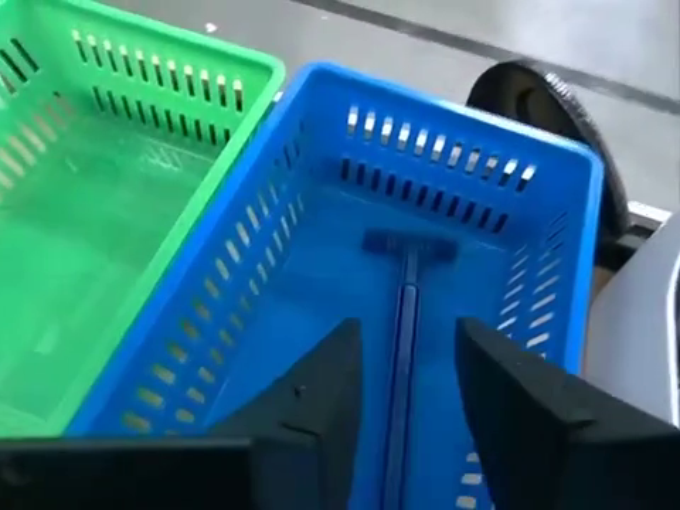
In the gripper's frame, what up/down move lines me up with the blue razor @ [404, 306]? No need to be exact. Down by 3 cm.
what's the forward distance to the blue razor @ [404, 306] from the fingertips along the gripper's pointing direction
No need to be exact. About 7 cm.
